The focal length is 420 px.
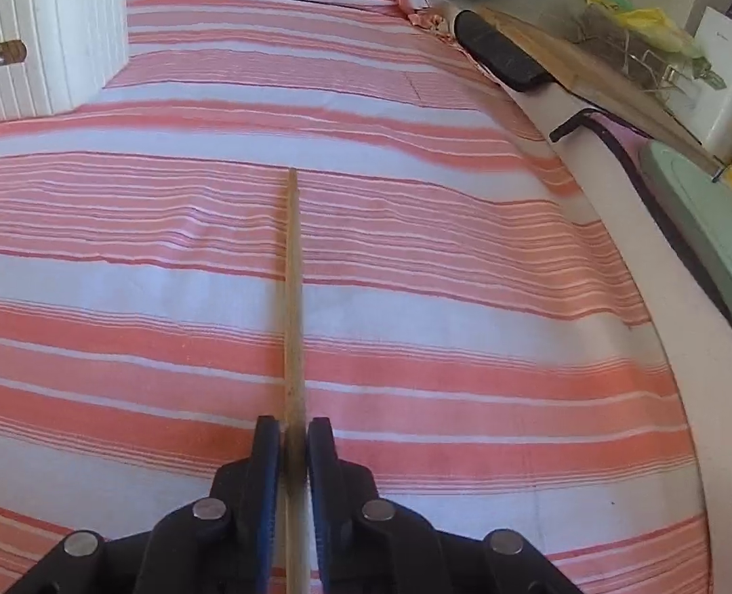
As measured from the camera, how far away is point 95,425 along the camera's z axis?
108 mm

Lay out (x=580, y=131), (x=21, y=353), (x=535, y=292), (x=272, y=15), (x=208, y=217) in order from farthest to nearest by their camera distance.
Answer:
(x=272, y=15) > (x=580, y=131) > (x=535, y=292) > (x=208, y=217) > (x=21, y=353)

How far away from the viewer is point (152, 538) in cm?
5.8

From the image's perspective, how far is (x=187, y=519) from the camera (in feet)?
0.21

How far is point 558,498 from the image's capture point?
132mm

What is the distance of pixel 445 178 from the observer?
243 mm

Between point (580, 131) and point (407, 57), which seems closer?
point (580, 131)

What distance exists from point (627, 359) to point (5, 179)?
0.35m

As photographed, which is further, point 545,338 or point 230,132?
point 230,132

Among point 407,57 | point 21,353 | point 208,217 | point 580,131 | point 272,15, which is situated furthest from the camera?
point 272,15

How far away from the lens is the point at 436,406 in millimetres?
146

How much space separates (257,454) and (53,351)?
93mm

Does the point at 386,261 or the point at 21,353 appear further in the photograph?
the point at 386,261

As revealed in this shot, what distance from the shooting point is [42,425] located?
10.1cm

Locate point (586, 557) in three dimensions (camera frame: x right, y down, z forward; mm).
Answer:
(88, 93, 117)

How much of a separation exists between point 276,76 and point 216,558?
1.061 feet

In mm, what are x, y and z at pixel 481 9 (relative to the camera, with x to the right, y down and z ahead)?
(174, -384, 449)

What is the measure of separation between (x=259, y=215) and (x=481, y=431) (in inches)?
5.28

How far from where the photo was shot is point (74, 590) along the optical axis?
0.04 m

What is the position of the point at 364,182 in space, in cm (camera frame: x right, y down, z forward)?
(0.0, -6.2, 22.1)

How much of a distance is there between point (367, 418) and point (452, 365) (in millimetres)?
43

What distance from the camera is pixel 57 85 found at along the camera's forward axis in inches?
7.90

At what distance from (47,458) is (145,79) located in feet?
0.96
